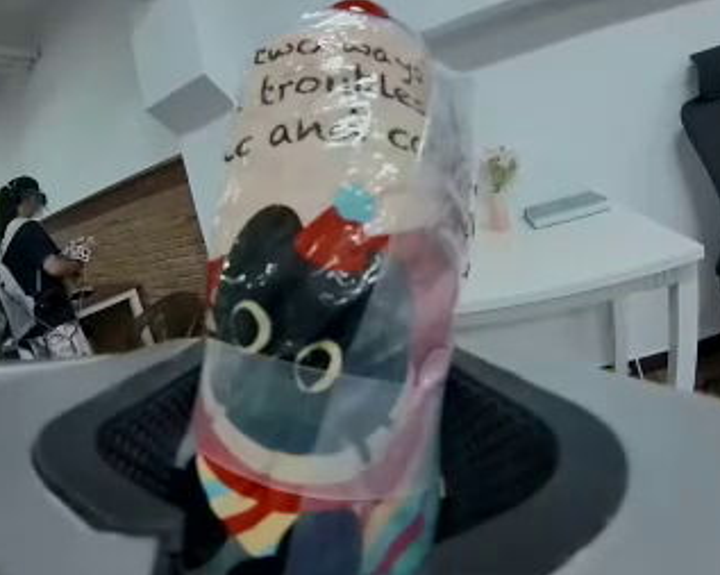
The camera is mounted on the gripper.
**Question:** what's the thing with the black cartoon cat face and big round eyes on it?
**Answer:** it's a rolled-up or cylindrical item with a printed cat design, wrapped in clear plastic.

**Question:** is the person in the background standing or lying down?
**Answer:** standing up

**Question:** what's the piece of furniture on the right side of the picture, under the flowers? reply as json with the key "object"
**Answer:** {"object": "white table"}

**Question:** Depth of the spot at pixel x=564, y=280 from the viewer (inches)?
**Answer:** 27.3 in.

